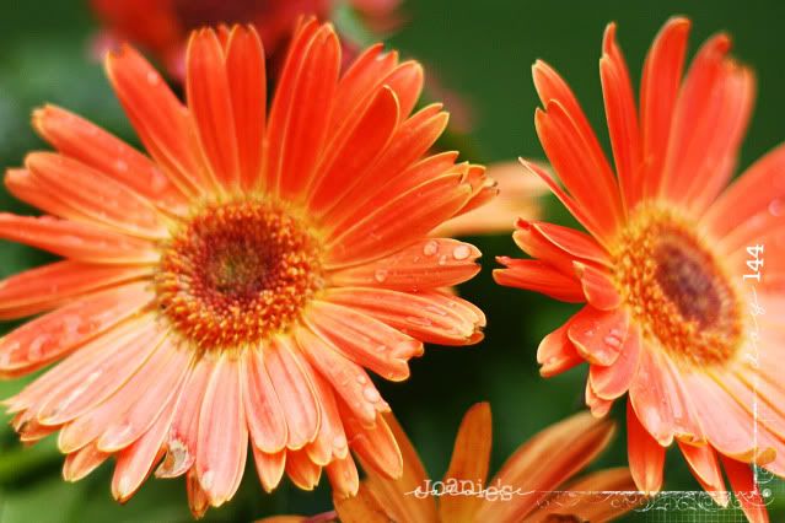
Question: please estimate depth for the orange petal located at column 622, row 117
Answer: Approx. 22cm

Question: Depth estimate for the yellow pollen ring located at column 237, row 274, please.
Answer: Approx. 25cm

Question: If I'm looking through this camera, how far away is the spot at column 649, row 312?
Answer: Approx. 22cm

